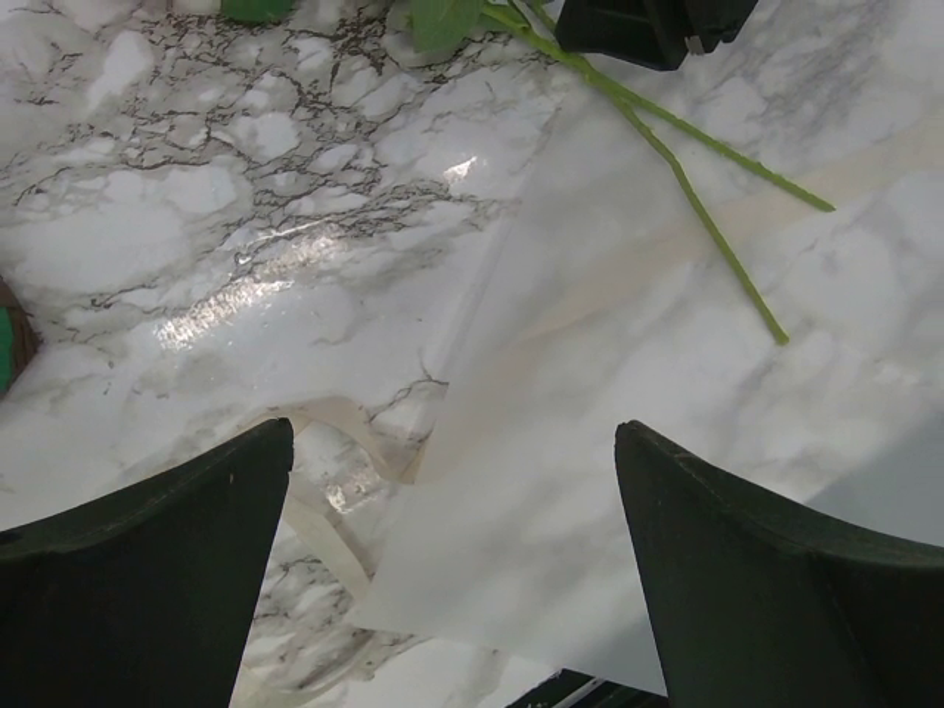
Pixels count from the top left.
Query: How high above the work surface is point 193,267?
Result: It's 0 millimetres up.
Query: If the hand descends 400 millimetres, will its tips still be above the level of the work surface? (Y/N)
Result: N
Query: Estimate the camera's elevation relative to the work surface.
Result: The camera is at 316 millimetres.
